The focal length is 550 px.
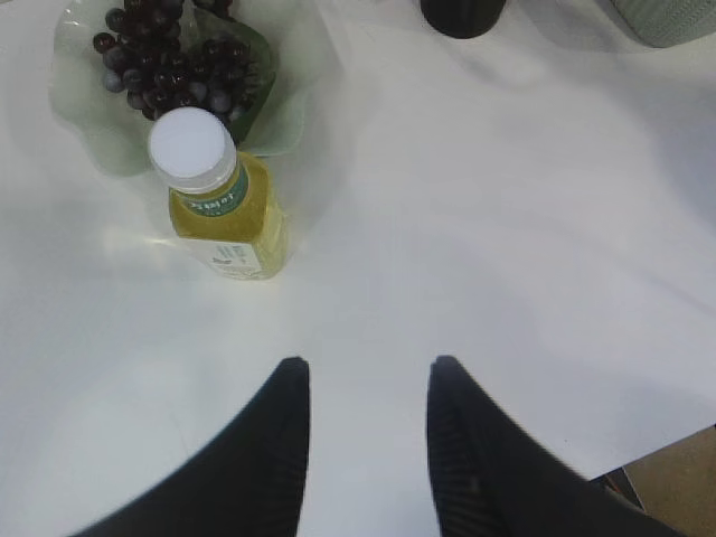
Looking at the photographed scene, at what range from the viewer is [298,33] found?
0.473m

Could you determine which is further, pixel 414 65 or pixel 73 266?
pixel 414 65

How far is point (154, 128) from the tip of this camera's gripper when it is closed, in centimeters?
20.6

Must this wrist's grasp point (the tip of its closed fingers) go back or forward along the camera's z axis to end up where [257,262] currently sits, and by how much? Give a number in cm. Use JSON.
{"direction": "forward", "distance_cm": 27.6}

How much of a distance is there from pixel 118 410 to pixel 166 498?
0.413m

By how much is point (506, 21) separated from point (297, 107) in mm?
236

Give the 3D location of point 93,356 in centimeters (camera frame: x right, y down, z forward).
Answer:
(-21.3, 8.6, 44.4)

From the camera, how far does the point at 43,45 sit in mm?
510

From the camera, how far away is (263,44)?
46.9 cm

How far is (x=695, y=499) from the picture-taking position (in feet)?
4.012

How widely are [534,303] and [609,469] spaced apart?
14.0cm

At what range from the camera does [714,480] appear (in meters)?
1.231

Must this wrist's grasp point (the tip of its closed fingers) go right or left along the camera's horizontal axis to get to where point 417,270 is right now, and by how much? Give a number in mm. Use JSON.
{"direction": "right", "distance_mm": 48}

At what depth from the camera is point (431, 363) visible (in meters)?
0.454

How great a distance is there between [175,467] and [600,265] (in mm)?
387

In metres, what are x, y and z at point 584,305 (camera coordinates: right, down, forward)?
(0.192, 0.048, 0.471)

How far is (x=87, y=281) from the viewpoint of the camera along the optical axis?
459mm

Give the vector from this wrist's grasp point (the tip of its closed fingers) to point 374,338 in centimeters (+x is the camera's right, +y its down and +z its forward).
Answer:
(1.0, 4.2, 33.6)

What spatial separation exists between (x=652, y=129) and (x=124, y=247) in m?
0.485

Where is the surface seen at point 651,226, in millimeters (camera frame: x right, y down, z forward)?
(259, -20, 491)

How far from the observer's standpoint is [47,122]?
1.613ft

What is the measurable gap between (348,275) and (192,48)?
23.5 centimetres

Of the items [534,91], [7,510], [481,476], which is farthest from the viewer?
[534,91]

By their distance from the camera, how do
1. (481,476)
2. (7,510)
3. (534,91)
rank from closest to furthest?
(481,476), (7,510), (534,91)

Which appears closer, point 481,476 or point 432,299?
point 481,476

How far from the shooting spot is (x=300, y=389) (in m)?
0.103
